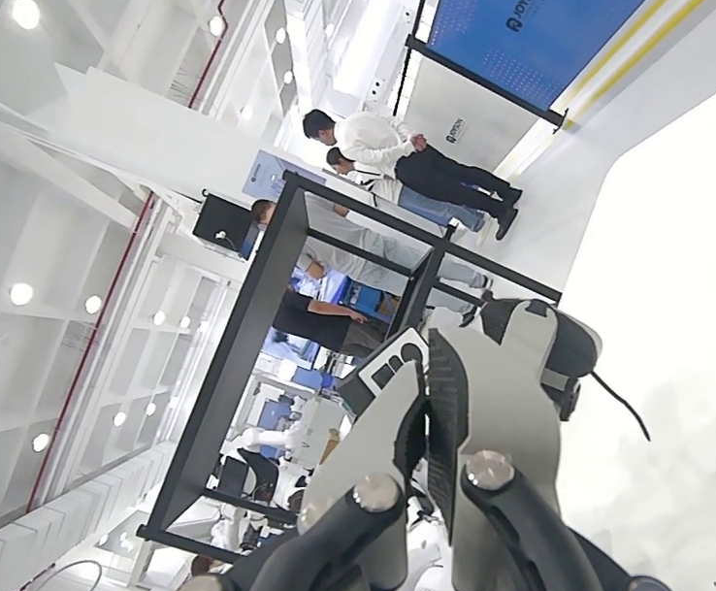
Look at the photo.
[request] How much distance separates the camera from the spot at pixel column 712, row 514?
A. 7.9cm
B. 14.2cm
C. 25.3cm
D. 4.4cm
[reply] C
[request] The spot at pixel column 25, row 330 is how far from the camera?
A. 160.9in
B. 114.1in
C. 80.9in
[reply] A
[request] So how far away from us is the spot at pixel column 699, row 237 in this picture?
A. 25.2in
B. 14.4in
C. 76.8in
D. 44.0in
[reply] B
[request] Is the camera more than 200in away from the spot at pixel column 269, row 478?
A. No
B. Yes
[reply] A
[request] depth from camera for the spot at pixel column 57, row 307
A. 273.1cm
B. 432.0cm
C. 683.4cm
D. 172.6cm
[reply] B
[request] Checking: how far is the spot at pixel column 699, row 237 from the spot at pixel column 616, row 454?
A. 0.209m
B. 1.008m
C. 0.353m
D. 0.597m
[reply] A
